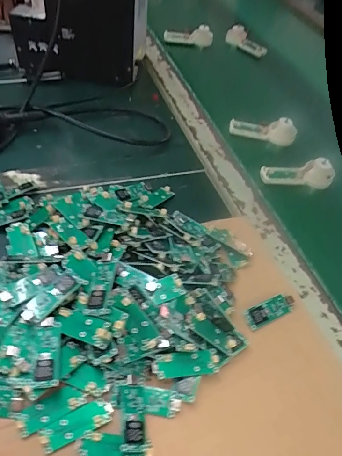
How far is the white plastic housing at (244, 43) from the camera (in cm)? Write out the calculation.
Edges: (227, 31), (267, 50)
Physical size ≈ 8.9 cm
Size in pixels = sqrt((267 - 227)^2 + (50 - 31)^2) = 44 px
Focal length ≈ 360 px
Distance from the camera = focal length * physical size / size in pixels = 360 * 8.9 / 44 = 72.8 cm
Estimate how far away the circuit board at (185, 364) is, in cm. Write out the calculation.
Edges: (151, 368), (219, 361)
Physical size ≈ 5.4 cm
Size in pixels = sqrt((219 - 151)^2 + (368 - 361)^2) = 68 px
Distance from the camera = focal length * physical size / size in pixels = 360 * 5.4 / 68 = 28.6 cm
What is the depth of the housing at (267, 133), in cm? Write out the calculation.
Edges: (229, 132), (297, 132)
Physical size ≈ 9.9 cm
Size in pixels = 297 - 229 = 68 px
Distance from the camera = focal length * physical size / size in pixels = 360 * 9.9 / 68 = 52.4 cm
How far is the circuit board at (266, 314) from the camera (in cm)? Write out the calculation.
Edges: (247, 322), (293, 299)
Physical size ≈ 4.7 cm
Size in pixels = sqrt((293 - 247)^2 + (322 - 299)^2) = 51 px
Distance from the camera = focal length * physical size / size in pixels = 360 * 4.7 / 51 = 33.2 cm
